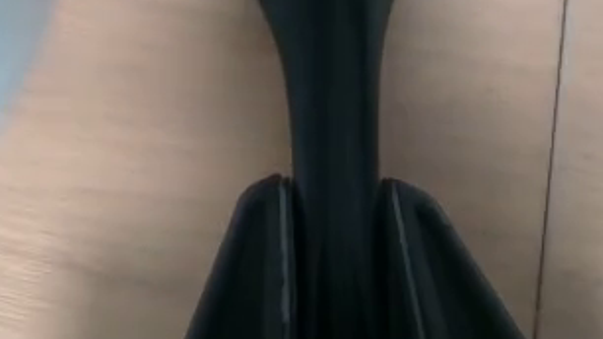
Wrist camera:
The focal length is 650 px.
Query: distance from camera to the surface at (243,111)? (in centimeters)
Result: Its depth is about 18.8 cm.
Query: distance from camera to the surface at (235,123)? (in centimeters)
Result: Its depth is about 18.7 cm.
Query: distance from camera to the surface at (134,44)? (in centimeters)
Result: Its depth is about 19.6 cm.
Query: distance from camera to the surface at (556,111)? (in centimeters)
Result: Its depth is about 19.5 cm.
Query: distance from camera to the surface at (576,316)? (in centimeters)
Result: Its depth is about 16.5 cm.
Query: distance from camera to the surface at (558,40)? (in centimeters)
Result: Its depth is about 20.8 cm.
